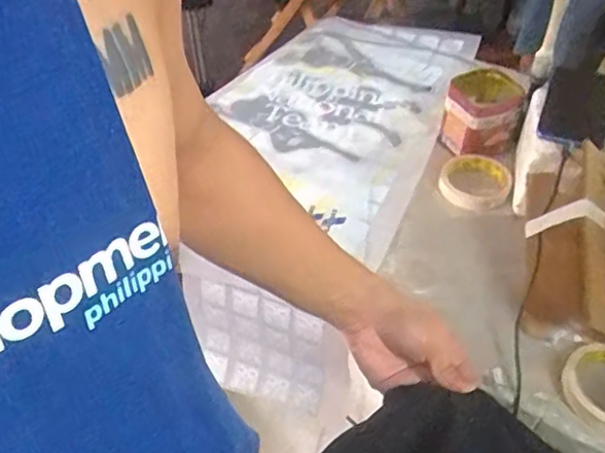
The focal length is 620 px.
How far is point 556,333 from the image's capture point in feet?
2.219

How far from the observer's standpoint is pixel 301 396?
31.11 inches

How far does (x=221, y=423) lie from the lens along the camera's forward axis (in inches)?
13.25

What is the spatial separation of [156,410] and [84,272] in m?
0.091

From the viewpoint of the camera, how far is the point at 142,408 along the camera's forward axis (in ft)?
0.886

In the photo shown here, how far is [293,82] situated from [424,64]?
0.252 meters

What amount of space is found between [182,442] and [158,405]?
3.7 cm

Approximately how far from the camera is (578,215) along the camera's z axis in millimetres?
638

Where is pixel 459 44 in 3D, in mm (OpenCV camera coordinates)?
(282, -326, 1114)

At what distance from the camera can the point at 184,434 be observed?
0.305m

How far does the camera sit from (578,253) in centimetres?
67.1

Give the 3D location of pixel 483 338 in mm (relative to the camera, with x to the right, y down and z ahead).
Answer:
(195, 121, 669)

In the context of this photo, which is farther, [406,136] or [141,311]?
[406,136]

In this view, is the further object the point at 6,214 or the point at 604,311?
the point at 604,311

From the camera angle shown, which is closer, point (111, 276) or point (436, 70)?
point (111, 276)

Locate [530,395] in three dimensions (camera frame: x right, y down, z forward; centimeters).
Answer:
(23.3, 17.3, 63.3)

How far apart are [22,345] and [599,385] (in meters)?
0.605

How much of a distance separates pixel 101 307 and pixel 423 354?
36.2 cm

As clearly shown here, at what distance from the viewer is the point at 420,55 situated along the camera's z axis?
1.139m

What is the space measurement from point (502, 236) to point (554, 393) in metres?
0.219

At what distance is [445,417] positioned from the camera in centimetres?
49.0

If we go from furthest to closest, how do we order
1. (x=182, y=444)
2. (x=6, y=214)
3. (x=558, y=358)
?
(x=558, y=358), (x=182, y=444), (x=6, y=214)

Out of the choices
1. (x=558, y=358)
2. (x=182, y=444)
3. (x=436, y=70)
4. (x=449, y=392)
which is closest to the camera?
(x=182, y=444)
